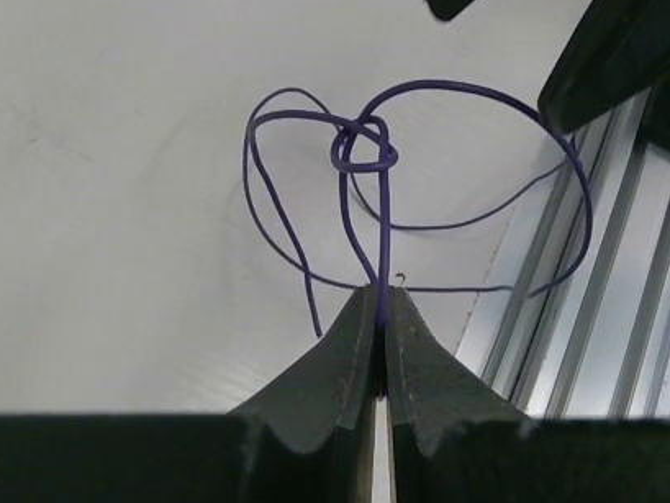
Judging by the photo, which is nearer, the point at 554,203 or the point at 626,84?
the point at 626,84

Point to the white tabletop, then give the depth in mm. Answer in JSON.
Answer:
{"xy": [54, 71], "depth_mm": 325}

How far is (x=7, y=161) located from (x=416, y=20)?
0.228 metres

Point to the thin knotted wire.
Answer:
[371,145]

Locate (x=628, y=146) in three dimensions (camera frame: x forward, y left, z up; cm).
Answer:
(35.9, -17.1, 6.1)

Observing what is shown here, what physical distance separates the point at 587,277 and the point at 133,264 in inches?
8.80

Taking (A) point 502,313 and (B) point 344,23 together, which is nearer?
(A) point 502,313

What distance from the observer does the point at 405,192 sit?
1.075 ft

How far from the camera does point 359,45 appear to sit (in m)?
0.356

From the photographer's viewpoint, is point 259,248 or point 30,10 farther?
point 30,10

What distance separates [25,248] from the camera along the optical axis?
292 mm

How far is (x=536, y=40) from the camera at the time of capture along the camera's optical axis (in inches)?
14.79

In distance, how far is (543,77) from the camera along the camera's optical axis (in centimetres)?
36.6

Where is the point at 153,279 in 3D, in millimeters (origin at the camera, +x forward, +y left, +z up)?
(295, 80, -12)

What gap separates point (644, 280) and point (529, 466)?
33.7cm

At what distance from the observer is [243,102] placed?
33.3 centimetres

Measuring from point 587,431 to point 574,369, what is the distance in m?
0.298

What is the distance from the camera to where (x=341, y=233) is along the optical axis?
31.5 cm

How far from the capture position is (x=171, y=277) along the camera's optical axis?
0.296 metres
